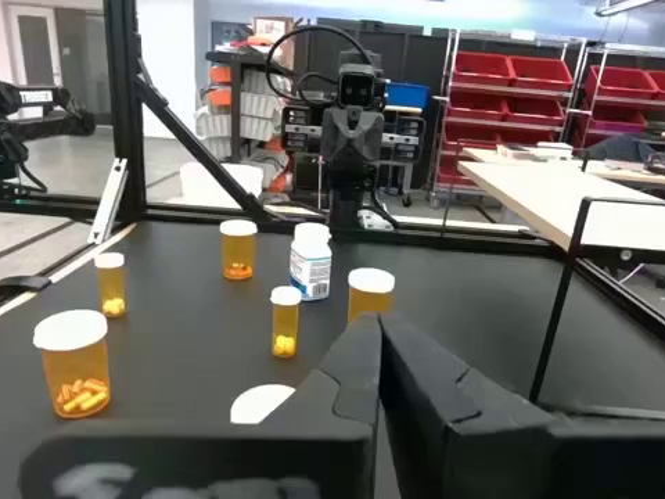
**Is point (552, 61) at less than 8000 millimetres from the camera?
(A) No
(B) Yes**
B

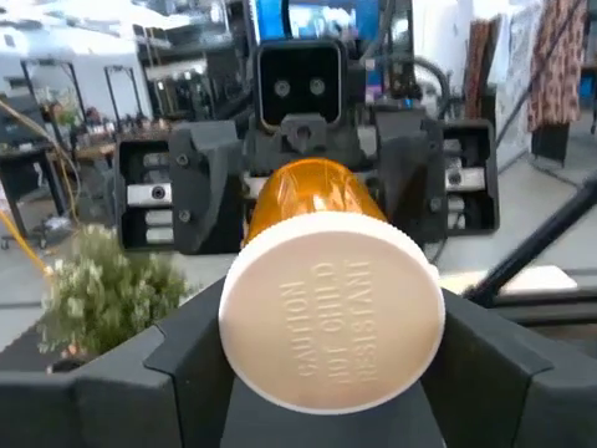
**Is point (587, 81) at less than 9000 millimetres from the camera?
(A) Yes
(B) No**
A

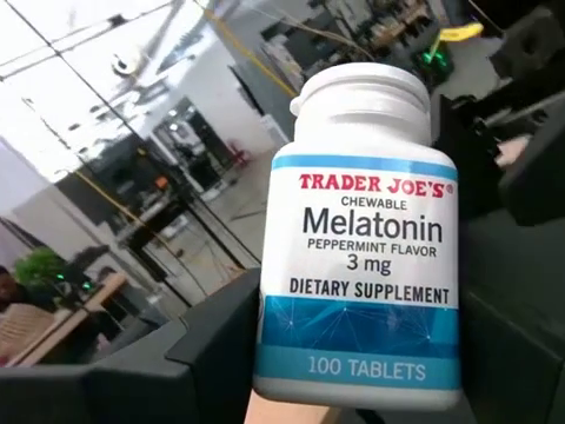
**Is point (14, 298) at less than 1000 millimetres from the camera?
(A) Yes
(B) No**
B

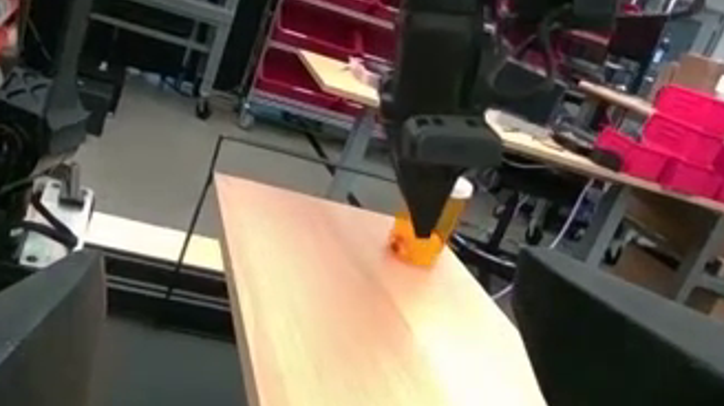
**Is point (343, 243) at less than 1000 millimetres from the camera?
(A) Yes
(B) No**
A

